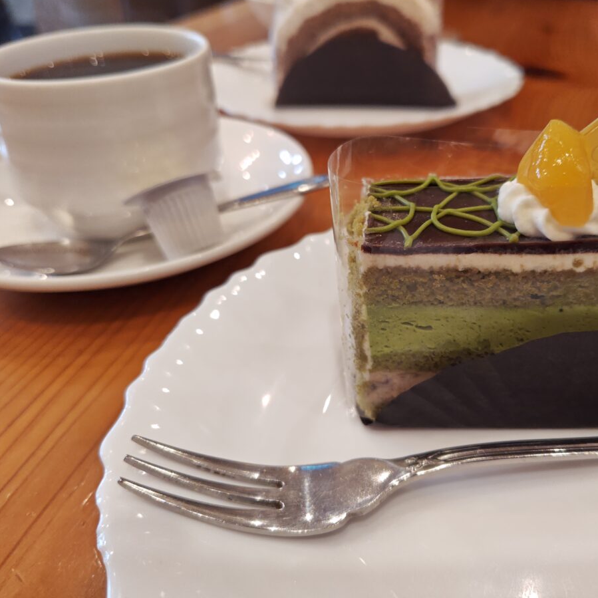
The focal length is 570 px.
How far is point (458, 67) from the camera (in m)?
0.346
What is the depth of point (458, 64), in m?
0.346
